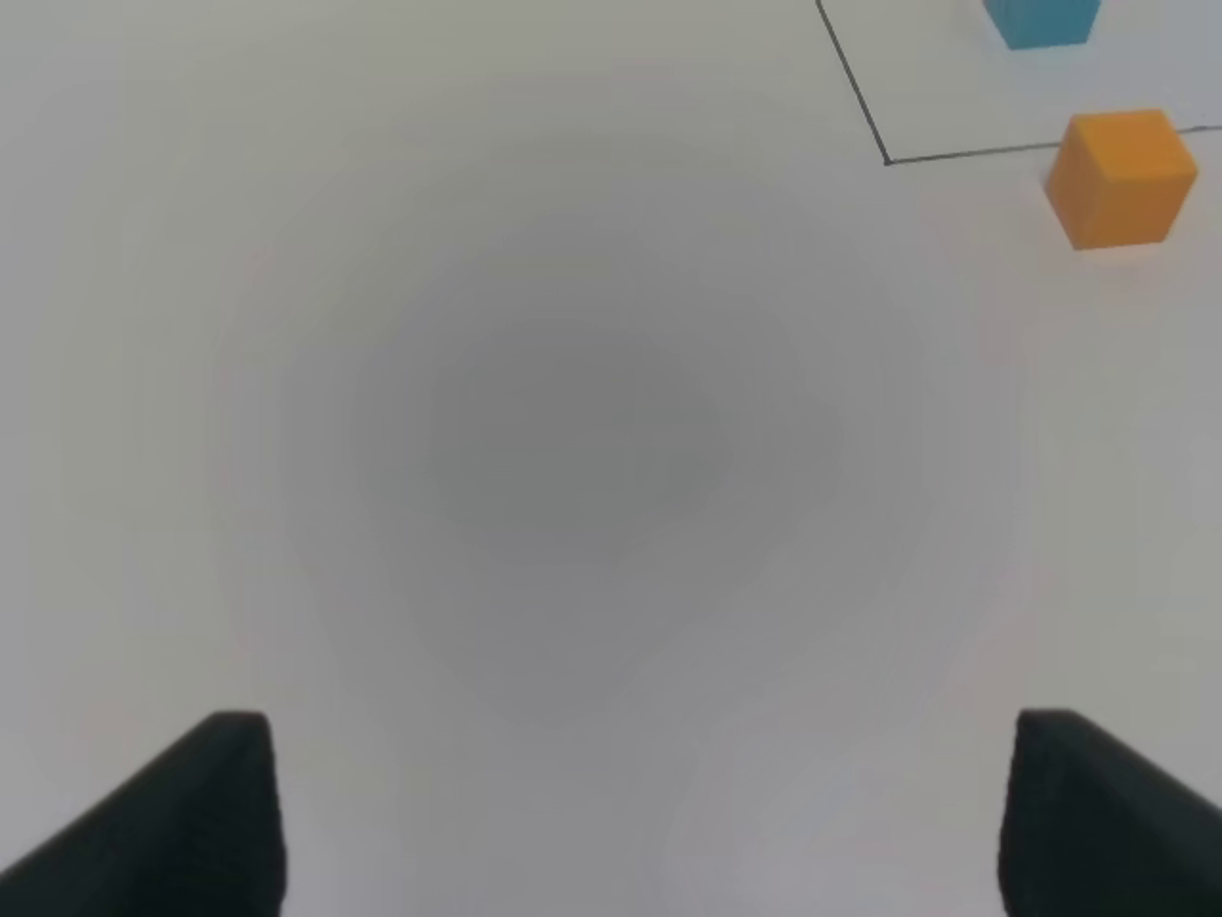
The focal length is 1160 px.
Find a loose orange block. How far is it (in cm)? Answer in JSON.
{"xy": [1121, 178], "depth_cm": 46.7}
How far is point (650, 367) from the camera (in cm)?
45.7
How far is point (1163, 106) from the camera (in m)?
0.542
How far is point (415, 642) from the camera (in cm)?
38.9
